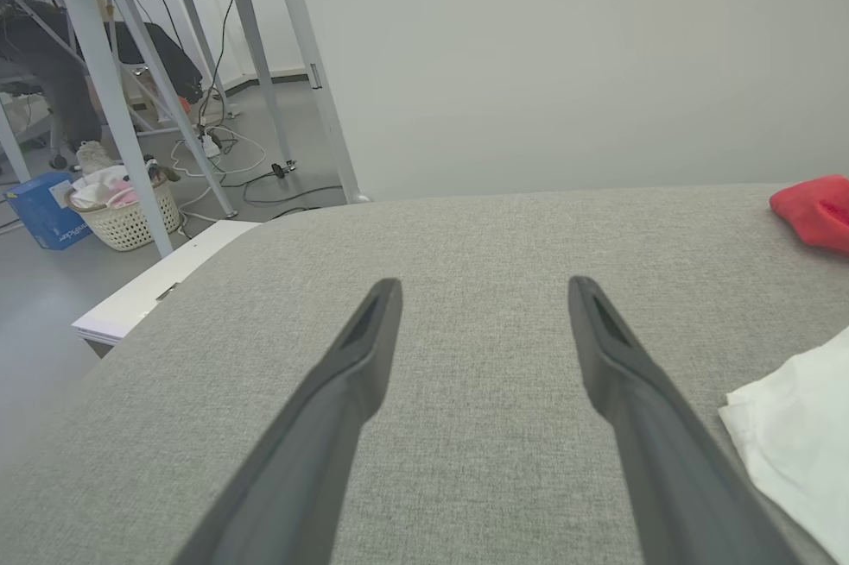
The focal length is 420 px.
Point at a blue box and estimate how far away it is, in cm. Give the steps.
Pixel: (55, 226)
Endpoints: (33, 178), (66, 247)
Apparent size = sqrt((66 - 33)^2 + (247 - 178)^2) = 76 px
True size: about 21.4 cm
Distance = focal length * true size / apparent size = 420 * 21.4 / 76 = 118.3 cm
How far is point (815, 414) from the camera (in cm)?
17.9
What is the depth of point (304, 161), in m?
1.64
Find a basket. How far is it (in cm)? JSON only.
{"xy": [117, 223], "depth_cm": 112.9}
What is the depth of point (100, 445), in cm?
23.0
